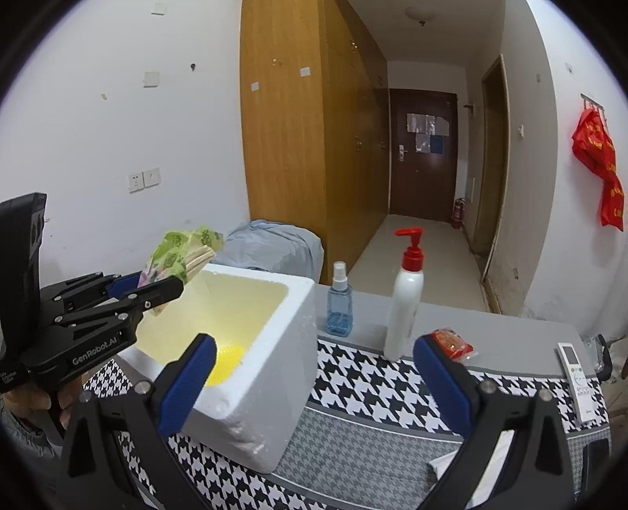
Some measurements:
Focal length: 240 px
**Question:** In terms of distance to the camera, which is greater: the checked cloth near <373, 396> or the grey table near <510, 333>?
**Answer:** That would be the grey table.

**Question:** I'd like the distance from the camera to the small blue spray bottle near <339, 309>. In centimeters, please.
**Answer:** About 37.8 cm.

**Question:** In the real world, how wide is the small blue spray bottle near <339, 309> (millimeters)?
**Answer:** Close to 38 mm.

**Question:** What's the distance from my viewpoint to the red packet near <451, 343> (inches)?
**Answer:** 12.6 in, roughly.

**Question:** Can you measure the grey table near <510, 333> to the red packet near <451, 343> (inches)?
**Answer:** Roughly 6.6 in.

